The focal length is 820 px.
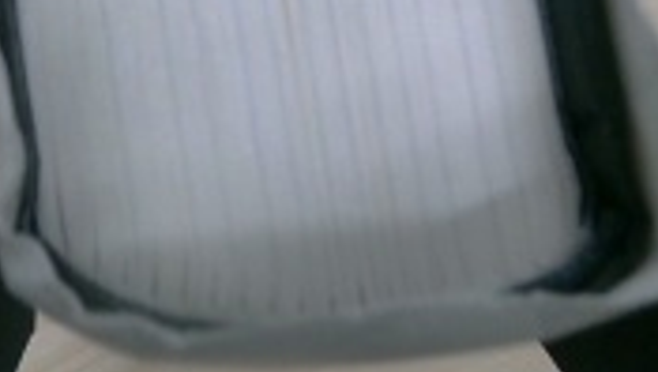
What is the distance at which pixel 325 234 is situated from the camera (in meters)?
0.087

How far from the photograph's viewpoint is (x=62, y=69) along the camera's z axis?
0.272 feet

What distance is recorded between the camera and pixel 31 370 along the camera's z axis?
0.769 feet

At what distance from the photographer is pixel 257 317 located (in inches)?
3.36

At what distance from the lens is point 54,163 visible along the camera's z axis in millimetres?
83

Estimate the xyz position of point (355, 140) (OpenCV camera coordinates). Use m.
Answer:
(0.002, -0.005, 0.088)

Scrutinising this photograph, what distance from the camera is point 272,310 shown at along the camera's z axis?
0.281 feet

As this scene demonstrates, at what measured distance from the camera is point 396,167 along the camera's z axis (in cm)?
8.9

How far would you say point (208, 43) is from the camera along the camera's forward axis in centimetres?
8.5

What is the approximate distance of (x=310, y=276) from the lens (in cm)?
8.7
